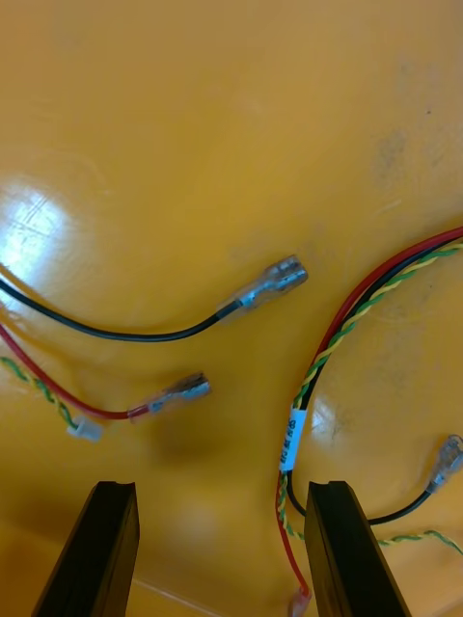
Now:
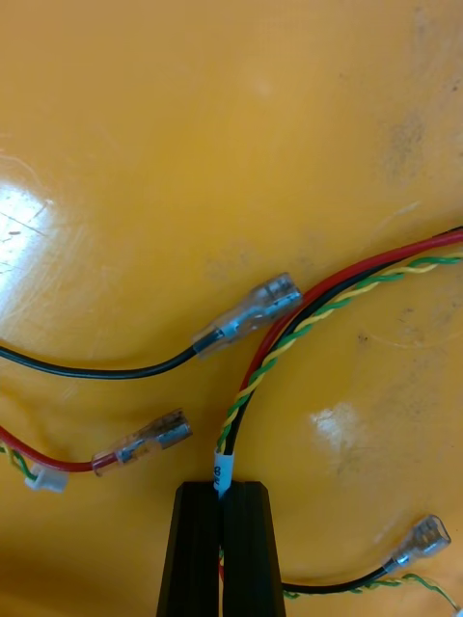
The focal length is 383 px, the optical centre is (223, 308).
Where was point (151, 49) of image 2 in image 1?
[195, 76]
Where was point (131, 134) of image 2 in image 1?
[175, 140]
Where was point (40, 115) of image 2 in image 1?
[105, 123]
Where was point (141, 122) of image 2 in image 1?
[184, 132]
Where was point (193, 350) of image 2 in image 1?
[216, 317]
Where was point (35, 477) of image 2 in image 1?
[76, 426]
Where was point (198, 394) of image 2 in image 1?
[217, 358]
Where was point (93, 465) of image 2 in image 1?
[128, 414]
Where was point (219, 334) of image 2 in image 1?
[238, 303]
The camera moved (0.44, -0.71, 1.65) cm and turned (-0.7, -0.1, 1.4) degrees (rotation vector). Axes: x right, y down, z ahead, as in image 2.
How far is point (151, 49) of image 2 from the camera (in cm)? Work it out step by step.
Same point in image 1: (195, 76)
Lens distortion: small
With the camera's turn undone = (195, 76) rotated by (0.7, 0.1, -1.4) degrees = (190, 70)
Disparity in x = 190 - 151 = 39 px
Pixels from centre = 190 - 223 = -33 px
Depth = (focal length · move right - pixels from centre · move ahead) / disparity = (383 · 0.44 - (-33) · 1.65) / 39 = (168.52 - (-54.45)) / 39 = 222.97 / 39 = 5.7 cm
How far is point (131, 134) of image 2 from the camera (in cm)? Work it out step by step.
Same point in image 1: (175, 140)
Lens distortion: small
With the camera's turn undone = (175, 140) rotated by (0.7, 0.1, -1.4) degrees = (171, 136)
Disparity in x = 171 - 131 = 40 px
Pixels from centre = 171 - 223 = -52 px
Depth = (focal length · move right - pixels from centre · move ahead) / disparity = (383 · 0.44 - (-52) · 1.65) / 40 = (168.52 - (-85.8)) / 40 = 254.32 / 40 = 6.4 cm
